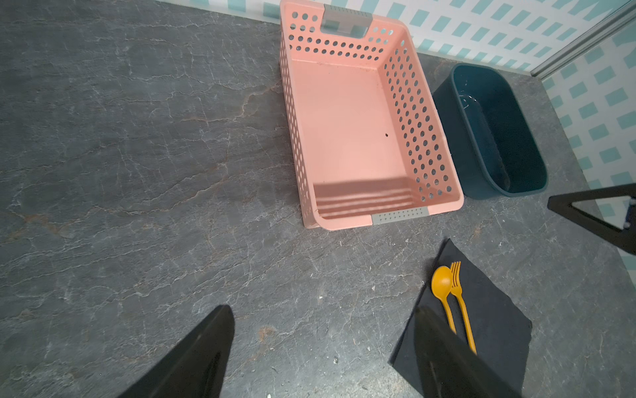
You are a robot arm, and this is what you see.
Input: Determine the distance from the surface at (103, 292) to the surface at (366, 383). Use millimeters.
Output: ~304 millimeters
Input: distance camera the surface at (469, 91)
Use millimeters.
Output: ~476 millimeters
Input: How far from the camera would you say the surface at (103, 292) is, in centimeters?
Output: ~22.2 centimeters
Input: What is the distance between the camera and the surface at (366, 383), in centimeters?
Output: ~27.1 centimeters
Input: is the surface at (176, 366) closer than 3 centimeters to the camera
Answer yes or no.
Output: No
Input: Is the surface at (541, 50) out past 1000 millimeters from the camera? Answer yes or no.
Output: No
